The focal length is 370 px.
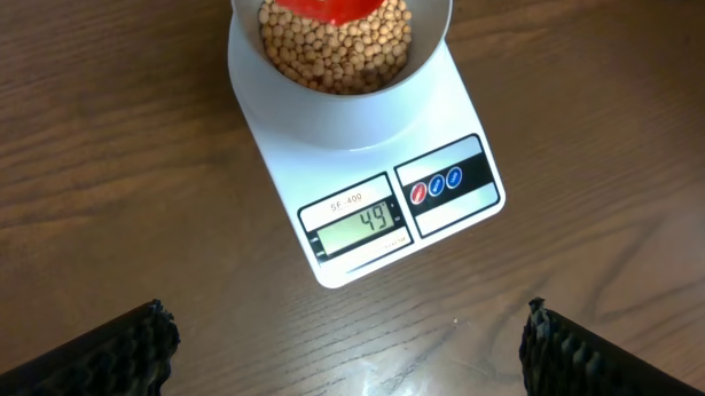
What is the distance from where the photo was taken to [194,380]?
256mm

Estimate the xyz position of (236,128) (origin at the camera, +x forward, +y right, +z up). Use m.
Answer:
(0.268, -0.084, 0.050)

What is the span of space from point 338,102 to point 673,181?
30.0 centimetres

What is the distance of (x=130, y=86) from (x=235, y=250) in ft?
0.45

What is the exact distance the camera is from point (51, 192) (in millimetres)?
250

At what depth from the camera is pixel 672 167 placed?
12.32 inches

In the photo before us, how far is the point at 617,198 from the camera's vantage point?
0.30 meters

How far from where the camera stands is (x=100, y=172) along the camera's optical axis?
255 mm

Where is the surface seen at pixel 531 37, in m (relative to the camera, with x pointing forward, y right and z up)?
(0.302, 0.146, 0.131)

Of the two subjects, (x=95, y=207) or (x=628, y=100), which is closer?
(x=95, y=207)

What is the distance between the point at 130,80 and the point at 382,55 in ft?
0.58

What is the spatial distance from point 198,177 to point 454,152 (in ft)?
0.60

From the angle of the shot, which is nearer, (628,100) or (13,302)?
(13,302)

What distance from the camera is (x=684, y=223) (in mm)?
312

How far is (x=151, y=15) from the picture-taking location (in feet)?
0.87

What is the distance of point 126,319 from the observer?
0.08m

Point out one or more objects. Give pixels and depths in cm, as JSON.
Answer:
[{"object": "beans", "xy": [338, 49], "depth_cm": 22.6}, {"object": "display", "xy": [354, 231], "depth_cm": 25.8}, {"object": "bowl", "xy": [349, 120], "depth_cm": 22.2}, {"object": "round buttons", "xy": [437, 185], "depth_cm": 26.6}, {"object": "scale", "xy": [440, 124], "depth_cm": 26.5}]
